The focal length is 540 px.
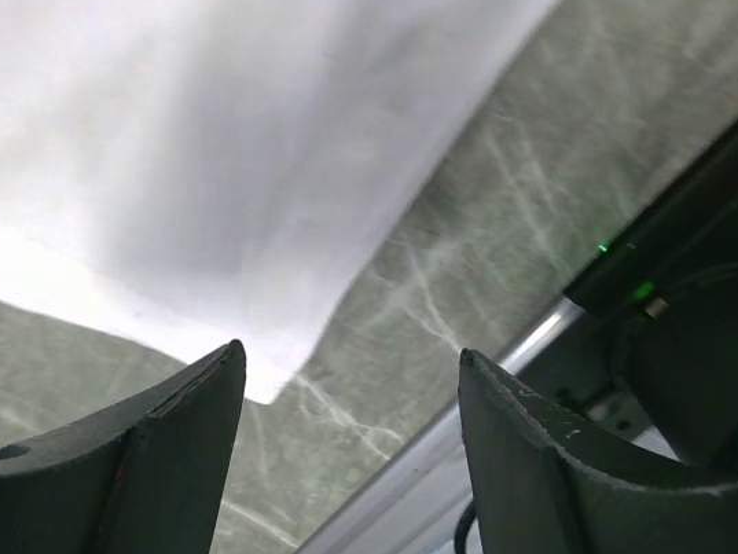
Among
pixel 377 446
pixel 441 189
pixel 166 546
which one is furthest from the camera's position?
pixel 377 446

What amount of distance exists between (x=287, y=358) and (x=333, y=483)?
3.25 inches

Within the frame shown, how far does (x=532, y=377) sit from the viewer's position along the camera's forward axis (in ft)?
0.710

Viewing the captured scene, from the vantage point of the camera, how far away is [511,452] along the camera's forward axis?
3.71 inches

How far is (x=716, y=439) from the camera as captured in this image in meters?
0.154

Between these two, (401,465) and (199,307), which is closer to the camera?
(199,307)

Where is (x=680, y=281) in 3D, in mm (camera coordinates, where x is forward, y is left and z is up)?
(184, -108, -1)

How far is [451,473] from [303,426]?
0.079 metres

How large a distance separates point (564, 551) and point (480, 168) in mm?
124

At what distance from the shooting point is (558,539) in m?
0.070

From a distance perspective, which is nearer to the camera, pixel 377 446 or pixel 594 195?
pixel 594 195

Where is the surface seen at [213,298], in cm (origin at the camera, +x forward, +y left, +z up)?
(18.7, 5.4, -0.8)

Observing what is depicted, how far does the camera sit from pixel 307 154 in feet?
0.533

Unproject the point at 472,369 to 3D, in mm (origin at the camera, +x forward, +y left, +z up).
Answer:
(135, -26, -23)

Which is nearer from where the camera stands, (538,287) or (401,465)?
(538,287)

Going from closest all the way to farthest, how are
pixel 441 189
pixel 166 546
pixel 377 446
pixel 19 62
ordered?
1. pixel 166 546
2. pixel 19 62
3. pixel 441 189
4. pixel 377 446

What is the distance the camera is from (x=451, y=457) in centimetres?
24.7

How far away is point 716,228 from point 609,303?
0.141 ft

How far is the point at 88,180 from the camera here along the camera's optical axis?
15.9 centimetres

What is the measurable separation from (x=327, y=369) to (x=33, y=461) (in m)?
0.145

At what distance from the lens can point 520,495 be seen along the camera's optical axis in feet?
0.292

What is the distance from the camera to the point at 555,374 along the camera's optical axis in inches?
8.42

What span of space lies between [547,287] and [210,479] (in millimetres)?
136
